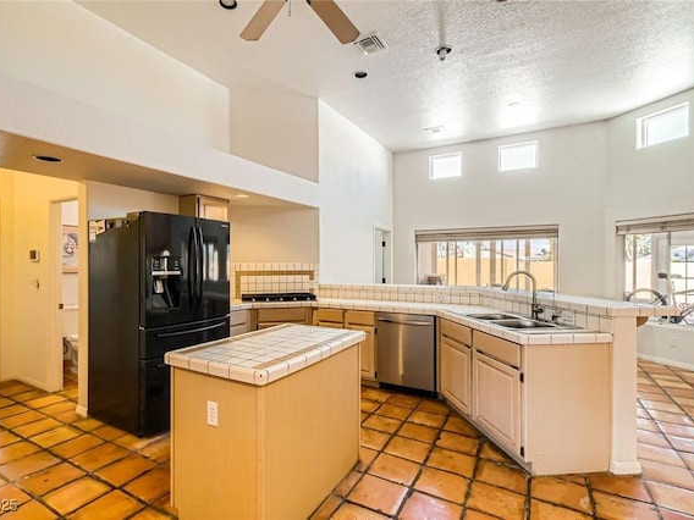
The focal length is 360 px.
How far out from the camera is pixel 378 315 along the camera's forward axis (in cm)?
390

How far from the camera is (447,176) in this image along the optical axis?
695cm

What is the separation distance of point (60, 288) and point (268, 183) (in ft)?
8.05

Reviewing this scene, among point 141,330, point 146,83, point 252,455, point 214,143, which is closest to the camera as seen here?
point 252,455

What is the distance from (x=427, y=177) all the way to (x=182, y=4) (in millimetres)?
5103

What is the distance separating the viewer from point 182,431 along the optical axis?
1.83m

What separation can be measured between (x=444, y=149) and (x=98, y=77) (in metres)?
5.57

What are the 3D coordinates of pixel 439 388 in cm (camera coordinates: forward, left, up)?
(360, -90, -127)

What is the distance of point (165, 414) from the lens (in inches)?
116

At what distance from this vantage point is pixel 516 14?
3.10 m

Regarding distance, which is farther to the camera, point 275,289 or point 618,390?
point 275,289

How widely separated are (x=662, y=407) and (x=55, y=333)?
609 centimetres

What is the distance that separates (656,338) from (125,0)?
7.04m

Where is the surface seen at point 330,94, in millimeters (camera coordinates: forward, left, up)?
(4610, 216, 2105)

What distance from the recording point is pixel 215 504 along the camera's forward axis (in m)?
1.73

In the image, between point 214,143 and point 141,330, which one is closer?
point 141,330

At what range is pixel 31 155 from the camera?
2.37 m

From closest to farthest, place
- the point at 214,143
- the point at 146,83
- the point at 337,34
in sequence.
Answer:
the point at 337,34 → the point at 146,83 → the point at 214,143

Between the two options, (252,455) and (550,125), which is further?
(550,125)

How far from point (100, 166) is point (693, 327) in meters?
6.70

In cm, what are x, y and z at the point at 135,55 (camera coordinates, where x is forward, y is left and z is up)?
(337, 200, 193)

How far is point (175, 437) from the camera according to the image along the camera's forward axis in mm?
1867

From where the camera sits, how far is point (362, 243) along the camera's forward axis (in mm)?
6030
